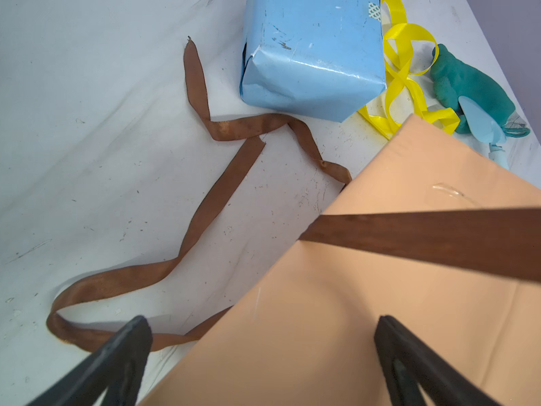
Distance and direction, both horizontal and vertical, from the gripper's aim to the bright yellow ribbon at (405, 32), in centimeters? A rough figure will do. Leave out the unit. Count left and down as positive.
-21, -14
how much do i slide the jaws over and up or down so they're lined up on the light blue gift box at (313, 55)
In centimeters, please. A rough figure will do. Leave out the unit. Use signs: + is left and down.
-4, -10
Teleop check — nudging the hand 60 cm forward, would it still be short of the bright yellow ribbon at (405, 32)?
no
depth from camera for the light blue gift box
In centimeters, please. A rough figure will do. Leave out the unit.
20
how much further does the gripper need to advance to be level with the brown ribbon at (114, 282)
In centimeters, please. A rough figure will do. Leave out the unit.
8
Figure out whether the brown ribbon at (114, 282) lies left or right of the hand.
left
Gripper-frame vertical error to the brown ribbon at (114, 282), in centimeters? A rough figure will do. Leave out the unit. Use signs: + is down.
6
